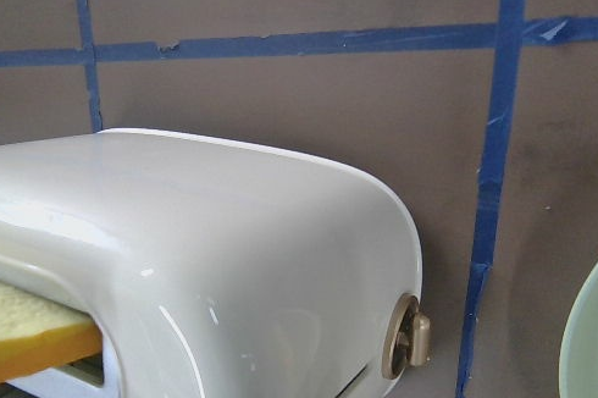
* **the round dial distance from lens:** 25.0 cm
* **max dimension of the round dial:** 3.6 cm
